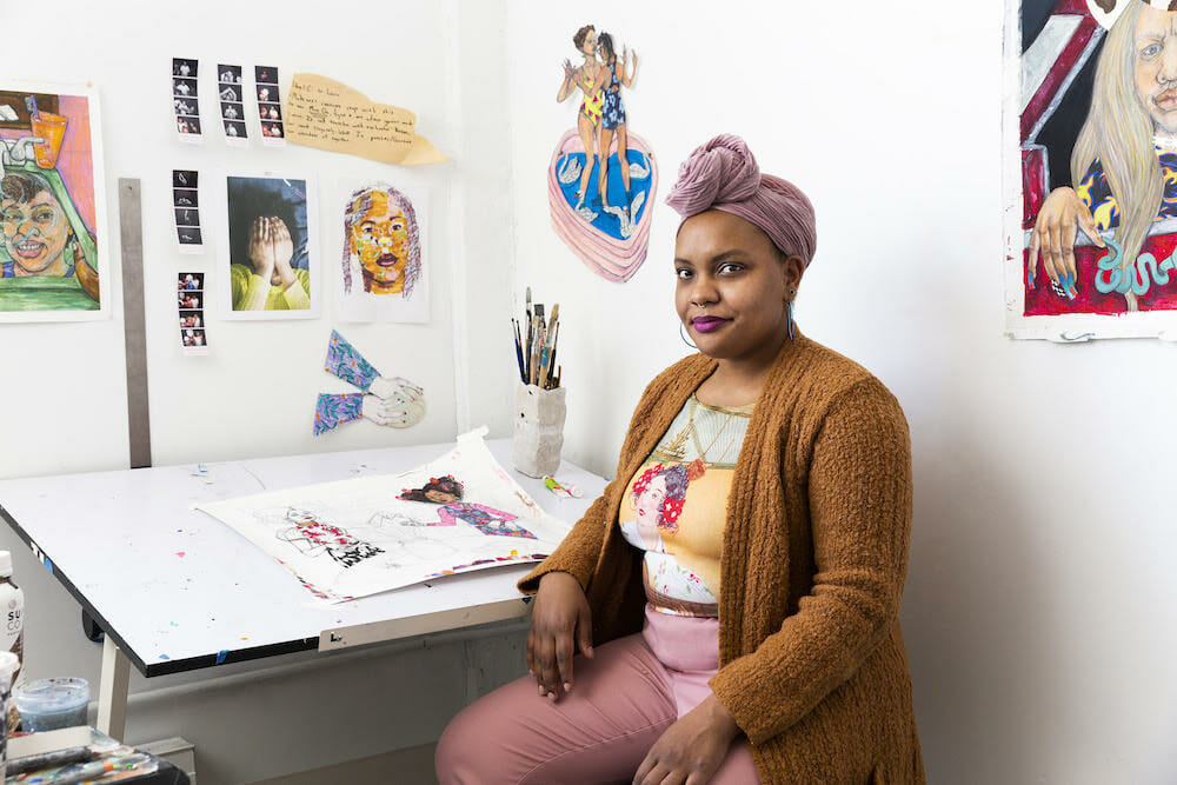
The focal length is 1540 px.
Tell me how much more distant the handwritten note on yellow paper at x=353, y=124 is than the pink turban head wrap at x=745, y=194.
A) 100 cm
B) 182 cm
A
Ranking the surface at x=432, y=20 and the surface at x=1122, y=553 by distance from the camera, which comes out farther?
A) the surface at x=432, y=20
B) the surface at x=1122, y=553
A
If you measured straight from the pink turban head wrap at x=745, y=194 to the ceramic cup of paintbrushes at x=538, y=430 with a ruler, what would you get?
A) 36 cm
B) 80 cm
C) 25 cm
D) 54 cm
B
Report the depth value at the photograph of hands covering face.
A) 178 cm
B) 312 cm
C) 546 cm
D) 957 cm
B
